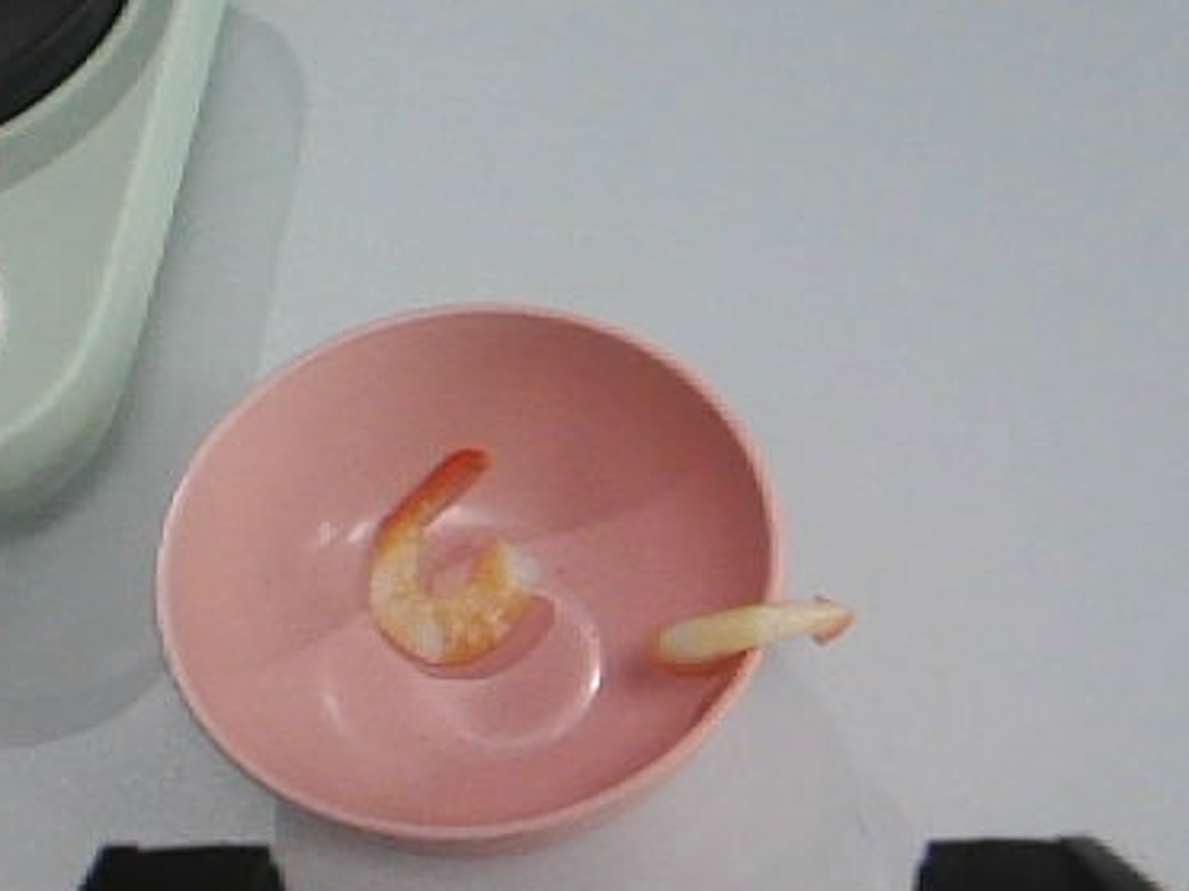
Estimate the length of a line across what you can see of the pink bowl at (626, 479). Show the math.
True span ≈ 13.3 cm
Edge pixels: (158, 576), (777, 576)
Apparent span = 777 - 158 = 619 px
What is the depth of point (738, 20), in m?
0.510
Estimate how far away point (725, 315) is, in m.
0.447
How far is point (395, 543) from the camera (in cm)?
39.4
